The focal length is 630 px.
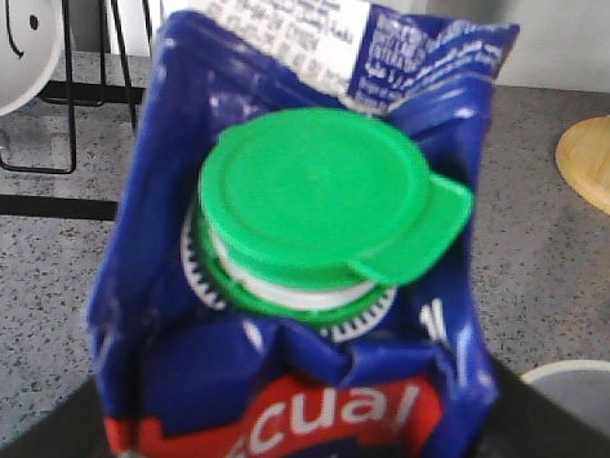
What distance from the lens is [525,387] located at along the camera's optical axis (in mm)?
85

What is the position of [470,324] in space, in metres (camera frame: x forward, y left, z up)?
(0.075, -0.019, -0.011)

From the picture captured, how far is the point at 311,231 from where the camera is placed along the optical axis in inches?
2.77

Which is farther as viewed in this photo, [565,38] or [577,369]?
[565,38]

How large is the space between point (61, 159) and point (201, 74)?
0.343 metres

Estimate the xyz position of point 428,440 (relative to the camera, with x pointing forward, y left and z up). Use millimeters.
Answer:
(83, -16, -27)

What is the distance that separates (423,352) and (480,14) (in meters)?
0.457

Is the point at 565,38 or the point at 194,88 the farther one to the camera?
the point at 565,38

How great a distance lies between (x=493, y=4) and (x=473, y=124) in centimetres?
44.0

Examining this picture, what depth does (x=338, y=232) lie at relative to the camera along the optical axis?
70 mm

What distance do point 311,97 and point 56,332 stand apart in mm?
252

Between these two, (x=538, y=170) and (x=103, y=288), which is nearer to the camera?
(x=103, y=288)

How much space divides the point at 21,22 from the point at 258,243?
0.255 meters

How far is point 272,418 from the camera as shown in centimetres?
7.9

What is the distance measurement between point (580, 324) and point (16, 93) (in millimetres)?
298

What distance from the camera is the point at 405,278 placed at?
6.9cm

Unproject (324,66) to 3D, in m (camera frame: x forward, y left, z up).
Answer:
(0.086, -0.003, 0.022)

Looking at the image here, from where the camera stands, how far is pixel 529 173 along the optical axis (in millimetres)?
425

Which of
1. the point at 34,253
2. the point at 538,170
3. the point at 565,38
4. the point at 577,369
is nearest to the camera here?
the point at 577,369

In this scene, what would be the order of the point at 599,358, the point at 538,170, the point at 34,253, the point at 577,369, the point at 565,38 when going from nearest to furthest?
the point at 577,369
the point at 599,358
the point at 34,253
the point at 538,170
the point at 565,38

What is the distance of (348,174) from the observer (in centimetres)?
7.4

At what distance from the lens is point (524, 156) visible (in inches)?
17.40

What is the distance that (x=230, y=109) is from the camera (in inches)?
3.21
